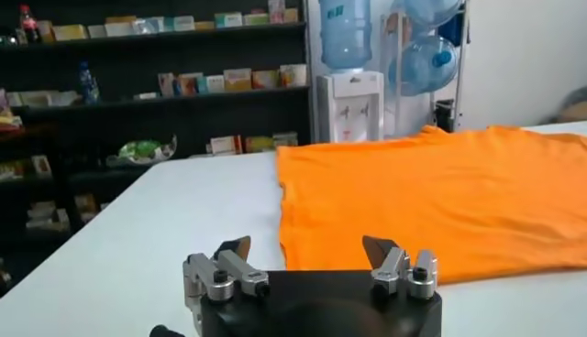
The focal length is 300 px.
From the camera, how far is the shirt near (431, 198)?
The shirt near (431, 198) sits about 1.3 ft away.
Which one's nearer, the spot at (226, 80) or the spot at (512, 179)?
Should be the spot at (512, 179).
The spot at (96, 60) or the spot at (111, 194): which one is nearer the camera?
I'd say the spot at (96, 60).
